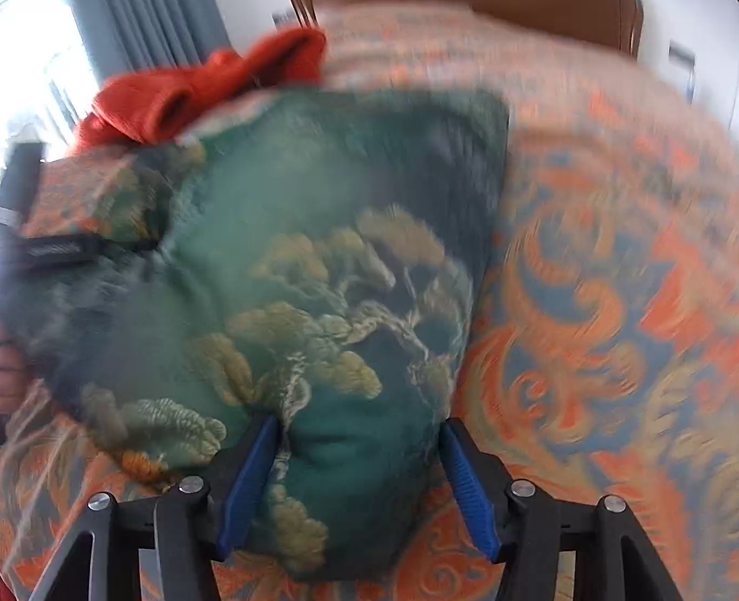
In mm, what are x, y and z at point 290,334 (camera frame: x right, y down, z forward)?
(-27, 11, 112)

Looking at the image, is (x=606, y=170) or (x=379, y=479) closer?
(x=379, y=479)

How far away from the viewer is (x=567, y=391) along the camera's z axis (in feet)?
0.41

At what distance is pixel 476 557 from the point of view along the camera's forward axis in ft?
0.30

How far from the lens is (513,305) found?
0.524ft

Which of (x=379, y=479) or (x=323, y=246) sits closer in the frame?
(x=379, y=479)

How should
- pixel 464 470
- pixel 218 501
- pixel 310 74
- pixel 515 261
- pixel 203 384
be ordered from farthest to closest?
pixel 310 74
pixel 515 261
pixel 203 384
pixel 464 470
pixel 218 501

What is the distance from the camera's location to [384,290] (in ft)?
0.41

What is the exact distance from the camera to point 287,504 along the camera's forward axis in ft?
0.28

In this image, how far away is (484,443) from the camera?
4.90 inches

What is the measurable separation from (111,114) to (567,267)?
69.5 cm

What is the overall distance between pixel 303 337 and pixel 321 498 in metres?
0.05

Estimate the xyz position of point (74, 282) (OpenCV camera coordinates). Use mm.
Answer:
(-155, -14, 126)

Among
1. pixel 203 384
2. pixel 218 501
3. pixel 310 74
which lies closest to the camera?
pixel 218 501

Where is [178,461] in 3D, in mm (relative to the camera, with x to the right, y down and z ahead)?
(-71, 58, 99)

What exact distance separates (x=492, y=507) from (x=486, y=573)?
51 mm

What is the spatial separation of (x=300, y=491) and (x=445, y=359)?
0.07m

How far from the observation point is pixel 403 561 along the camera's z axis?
9.8cm

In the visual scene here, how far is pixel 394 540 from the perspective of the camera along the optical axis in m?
0.10

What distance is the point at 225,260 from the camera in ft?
0.41

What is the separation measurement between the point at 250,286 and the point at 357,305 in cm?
4.0

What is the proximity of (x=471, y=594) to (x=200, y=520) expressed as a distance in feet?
0.31

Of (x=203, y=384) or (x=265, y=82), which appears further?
(x=265, y=82)
